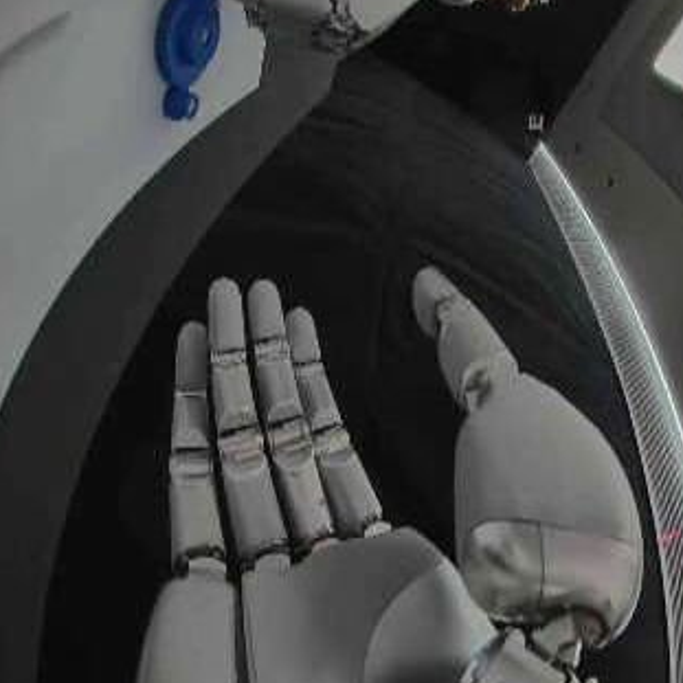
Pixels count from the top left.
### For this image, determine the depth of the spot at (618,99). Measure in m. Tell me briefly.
It's about 1.39m away.

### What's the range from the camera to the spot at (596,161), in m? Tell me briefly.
I'd say 1.67m.

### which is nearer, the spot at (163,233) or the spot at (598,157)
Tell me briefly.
The spot at (163,233) is the nearer one.

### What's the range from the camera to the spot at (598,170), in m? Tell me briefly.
The camera is 1.63m from the spot at (598,170).

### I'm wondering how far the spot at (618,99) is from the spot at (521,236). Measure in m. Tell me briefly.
About 1.56m, straight-line.

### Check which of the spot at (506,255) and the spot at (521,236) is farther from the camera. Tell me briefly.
The spot at (521,236), I'd say.

